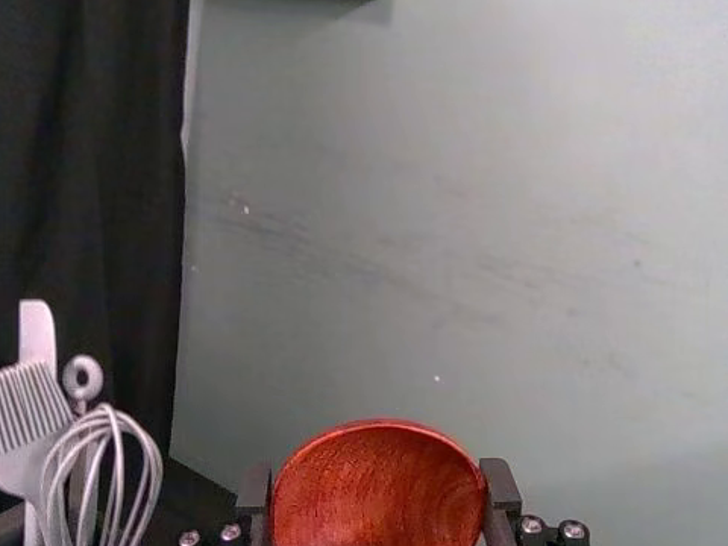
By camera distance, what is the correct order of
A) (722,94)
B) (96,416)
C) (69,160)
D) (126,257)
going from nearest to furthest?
(96,416)
(722,94)
(69,160)
(126,257)

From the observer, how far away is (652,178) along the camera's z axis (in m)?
0.604

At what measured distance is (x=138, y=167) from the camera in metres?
0.815

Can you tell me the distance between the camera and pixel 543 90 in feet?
2.072

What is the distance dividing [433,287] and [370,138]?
0.197 meters

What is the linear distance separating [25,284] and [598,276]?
723mm

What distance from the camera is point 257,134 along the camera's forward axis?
2.625 ft

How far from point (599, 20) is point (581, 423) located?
0.431 m

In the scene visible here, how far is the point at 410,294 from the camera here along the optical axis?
2.458 ft

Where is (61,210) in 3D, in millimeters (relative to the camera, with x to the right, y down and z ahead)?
(-410, -85, 786)

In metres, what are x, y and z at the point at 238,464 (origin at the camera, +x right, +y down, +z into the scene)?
(-0.200, 0.307, 0.948)

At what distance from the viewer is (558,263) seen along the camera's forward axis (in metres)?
0.663

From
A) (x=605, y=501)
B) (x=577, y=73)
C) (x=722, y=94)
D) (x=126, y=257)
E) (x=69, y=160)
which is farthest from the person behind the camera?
(x=126, y=257)

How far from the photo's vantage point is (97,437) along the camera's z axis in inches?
8.91

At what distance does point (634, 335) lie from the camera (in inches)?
25.35

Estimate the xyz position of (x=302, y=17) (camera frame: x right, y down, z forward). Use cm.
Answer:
(-7.7, -31.9, 73.4)

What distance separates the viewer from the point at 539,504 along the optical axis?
0.732 m

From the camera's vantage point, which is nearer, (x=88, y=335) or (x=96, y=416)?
(x=96, y=416)

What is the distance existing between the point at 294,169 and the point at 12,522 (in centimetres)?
58.2

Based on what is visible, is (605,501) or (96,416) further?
(605,501)

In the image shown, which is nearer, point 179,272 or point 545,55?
point 545,55

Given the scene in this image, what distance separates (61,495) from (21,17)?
2.093ft

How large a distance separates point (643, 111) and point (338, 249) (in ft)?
1.253
